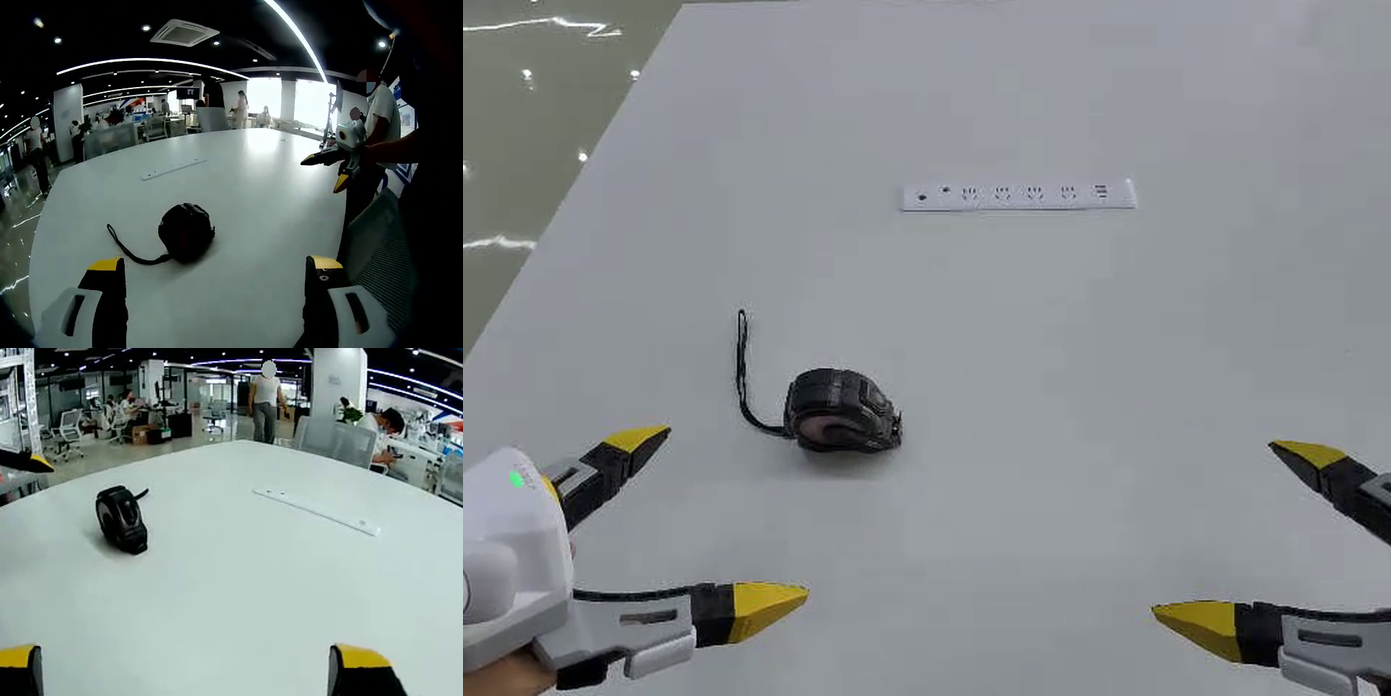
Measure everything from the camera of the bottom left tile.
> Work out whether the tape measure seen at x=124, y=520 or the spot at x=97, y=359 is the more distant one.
The spot at x=97, y=359, it's more distant.
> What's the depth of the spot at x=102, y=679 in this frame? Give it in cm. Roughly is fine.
I'd say 18 cm.
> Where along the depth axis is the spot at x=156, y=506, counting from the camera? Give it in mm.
Around 494 mm.
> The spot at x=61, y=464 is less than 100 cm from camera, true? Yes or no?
no
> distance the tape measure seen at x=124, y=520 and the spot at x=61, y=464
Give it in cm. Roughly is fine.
~422 cm
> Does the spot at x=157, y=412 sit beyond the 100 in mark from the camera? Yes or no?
yes
